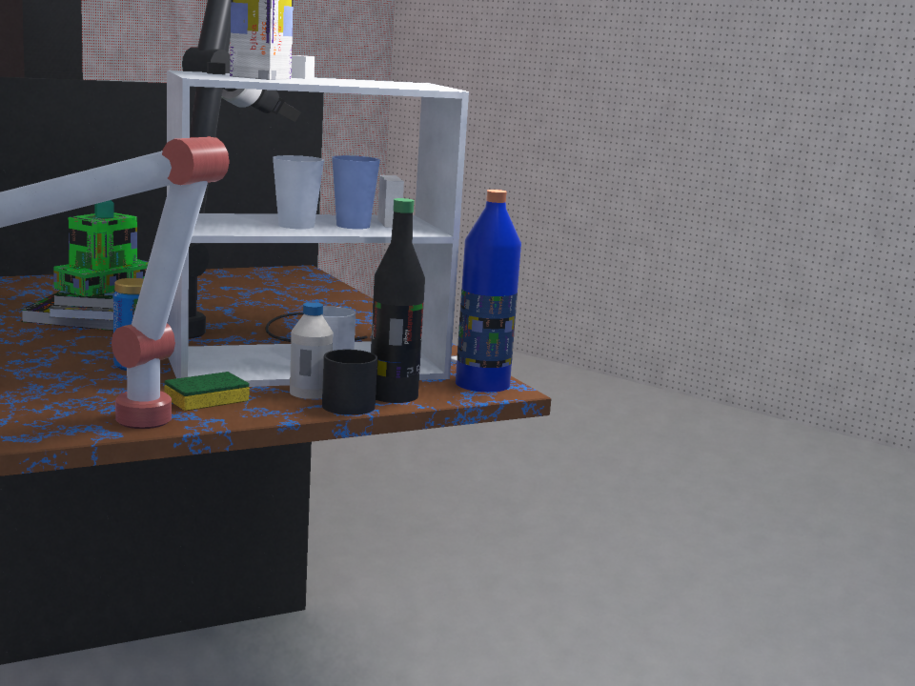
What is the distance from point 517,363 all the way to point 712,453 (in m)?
1.228

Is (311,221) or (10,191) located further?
(311,221)

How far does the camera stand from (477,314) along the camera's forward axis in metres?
1.833

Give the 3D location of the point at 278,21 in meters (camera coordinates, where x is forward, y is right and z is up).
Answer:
(1.763, -0.266, 0.479)

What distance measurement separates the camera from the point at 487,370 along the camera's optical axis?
1.852 meters

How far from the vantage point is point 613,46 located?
489.2 cm

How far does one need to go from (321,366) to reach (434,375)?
219mm

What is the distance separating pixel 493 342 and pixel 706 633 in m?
1.464

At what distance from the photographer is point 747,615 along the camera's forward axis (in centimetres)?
308.4

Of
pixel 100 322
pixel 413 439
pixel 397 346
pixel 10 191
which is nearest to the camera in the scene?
pixel 10 191

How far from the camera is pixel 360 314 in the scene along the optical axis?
229.6 cm

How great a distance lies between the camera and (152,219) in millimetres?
2524

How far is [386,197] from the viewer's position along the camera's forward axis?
1888mm

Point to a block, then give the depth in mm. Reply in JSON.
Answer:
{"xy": [302, 67], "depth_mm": 1855}

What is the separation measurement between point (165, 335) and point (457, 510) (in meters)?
2.133

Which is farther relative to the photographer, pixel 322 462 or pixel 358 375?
pixel 322 462

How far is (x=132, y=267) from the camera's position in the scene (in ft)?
6.964

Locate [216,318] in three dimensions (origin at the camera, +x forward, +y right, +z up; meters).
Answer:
(2.195, -0.446, 0.045)
